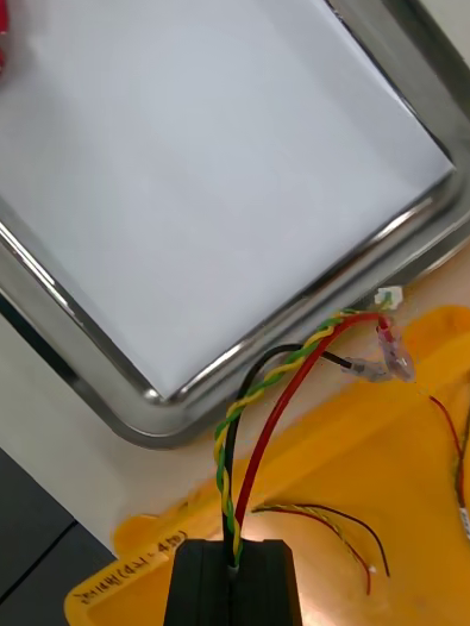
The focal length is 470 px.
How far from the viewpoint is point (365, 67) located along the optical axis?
23.3 centimetres

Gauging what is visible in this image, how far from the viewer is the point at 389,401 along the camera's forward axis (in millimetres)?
212

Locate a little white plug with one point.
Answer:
[388, 298]

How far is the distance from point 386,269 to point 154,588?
0.272 m

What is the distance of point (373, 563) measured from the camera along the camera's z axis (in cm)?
31.4

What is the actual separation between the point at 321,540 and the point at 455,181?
0.788ft

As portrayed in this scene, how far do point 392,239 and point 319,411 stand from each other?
11.1cm

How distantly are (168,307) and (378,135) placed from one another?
0.149m

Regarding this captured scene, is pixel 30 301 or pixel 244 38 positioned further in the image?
pixel 30 301

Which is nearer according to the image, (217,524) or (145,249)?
(217,524)

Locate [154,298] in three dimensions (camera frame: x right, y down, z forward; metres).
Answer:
(-0.049, -0.009, 0.283)

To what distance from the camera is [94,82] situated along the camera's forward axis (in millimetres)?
254

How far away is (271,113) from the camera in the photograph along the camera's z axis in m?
0.245

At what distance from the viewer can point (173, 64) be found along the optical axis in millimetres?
246

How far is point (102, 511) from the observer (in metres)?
0.341

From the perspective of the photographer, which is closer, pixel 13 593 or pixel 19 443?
pixel 19 443

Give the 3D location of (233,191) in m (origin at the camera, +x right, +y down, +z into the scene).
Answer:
(-0.001, -0.067, 0.259)

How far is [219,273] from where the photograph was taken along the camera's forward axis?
273mm
